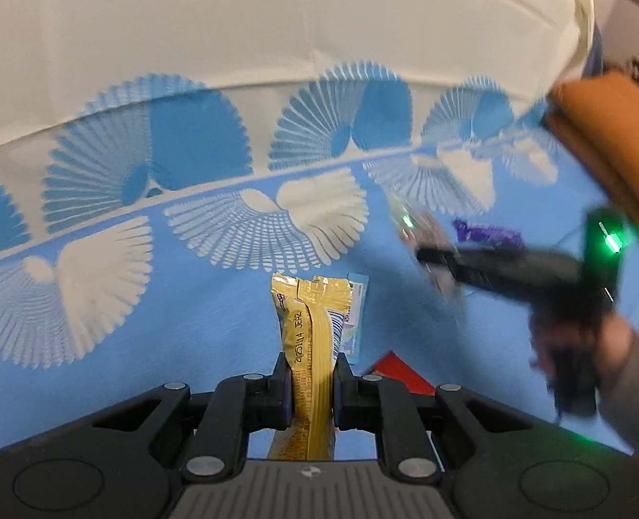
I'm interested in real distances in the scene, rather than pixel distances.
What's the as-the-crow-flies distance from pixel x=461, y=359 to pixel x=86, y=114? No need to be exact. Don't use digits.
four hundred ninety-four millimetres
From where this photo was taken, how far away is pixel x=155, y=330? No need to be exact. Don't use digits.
three hundred thirty-six millimetres
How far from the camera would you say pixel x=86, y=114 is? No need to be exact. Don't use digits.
two hundred ninety-nine millimetres
